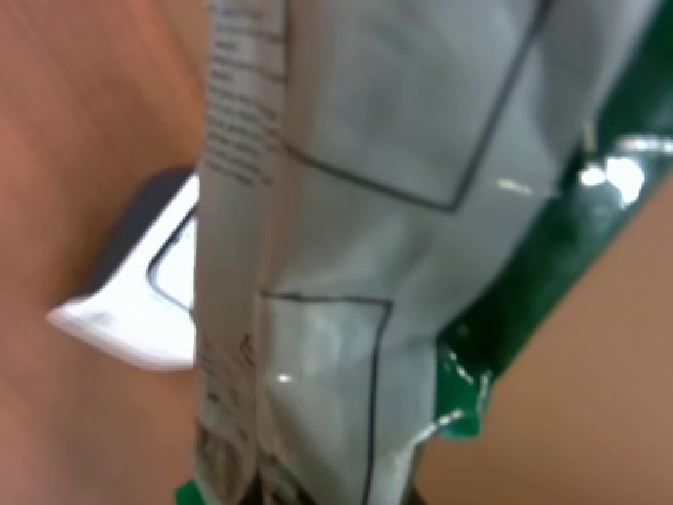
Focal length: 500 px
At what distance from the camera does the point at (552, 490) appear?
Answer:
Approx. 0.530m
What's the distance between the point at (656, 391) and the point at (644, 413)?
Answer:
Approx. 0.030m
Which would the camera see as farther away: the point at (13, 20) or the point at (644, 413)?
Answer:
The point at (644, 413)
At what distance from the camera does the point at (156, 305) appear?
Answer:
Approx. 0.290m
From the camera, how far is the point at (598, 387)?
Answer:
Approx. 0.408m
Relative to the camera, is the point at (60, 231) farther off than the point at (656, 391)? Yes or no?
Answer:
No
